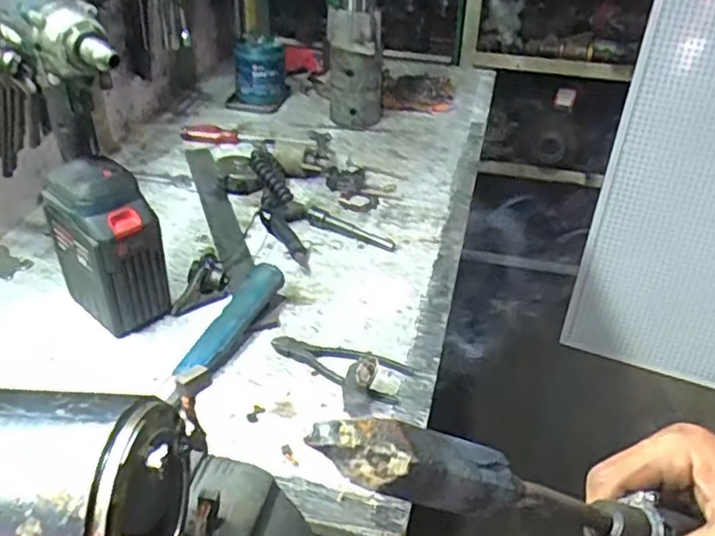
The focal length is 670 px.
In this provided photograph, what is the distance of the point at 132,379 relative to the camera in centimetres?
68.9

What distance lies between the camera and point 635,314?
2.244m

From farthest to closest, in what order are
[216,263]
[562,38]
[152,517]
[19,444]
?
[562,38] > [216,263] > [152,517] > [19,444]

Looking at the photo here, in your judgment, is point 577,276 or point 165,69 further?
point 577,276

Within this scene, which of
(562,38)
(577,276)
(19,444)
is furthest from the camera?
(577,276)

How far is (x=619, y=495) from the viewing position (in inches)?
12.89

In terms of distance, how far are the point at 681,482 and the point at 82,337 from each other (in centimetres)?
60.8

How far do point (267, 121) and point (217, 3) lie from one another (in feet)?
1.074

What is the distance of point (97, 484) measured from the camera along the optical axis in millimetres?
202

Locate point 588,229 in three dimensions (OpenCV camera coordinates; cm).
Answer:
(78.2, -13.0, 227.4)

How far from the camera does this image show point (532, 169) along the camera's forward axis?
2.148 m

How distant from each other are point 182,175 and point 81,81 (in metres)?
0.434

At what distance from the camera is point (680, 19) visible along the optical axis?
150.0cm

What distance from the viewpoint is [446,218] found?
3.182 ft

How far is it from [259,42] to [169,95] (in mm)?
198

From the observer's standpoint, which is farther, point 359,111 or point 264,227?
point 359,111

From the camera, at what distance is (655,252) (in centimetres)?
221.5

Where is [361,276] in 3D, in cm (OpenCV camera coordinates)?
(0.4, 1.0, 83.9)

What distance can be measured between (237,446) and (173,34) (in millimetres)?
748

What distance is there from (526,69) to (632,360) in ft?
3.265

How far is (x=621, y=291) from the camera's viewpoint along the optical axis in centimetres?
227.8

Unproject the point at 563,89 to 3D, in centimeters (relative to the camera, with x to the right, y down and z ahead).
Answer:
(65.7, -56.8, 213.7)
